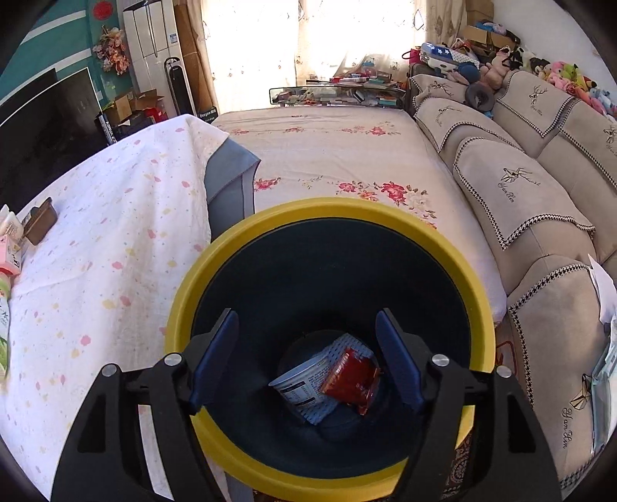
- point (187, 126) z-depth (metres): 0.243
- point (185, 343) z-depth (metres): 0.142
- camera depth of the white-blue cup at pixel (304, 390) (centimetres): 24.7
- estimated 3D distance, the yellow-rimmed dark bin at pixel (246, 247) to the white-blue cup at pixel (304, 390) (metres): 0.180
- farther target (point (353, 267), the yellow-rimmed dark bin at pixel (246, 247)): point (353, 267)
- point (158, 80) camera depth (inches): 58.2
